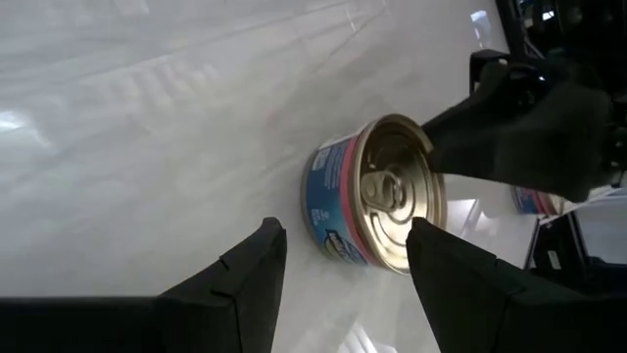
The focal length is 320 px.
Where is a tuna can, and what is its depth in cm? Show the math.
Pixel: (373, 187)
Endpoints: (352, 133), (398, 272)
Apparent size = √((398 - 352)² + (272 - 133)²) = 146 px
True size ≈ 6.9 cm
Depth = focal length · true size / apparent size = 320 · 6.9 / 146 = 15.1 cm
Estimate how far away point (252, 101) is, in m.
0.162
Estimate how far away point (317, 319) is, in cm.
17.3
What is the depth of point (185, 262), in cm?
13.0
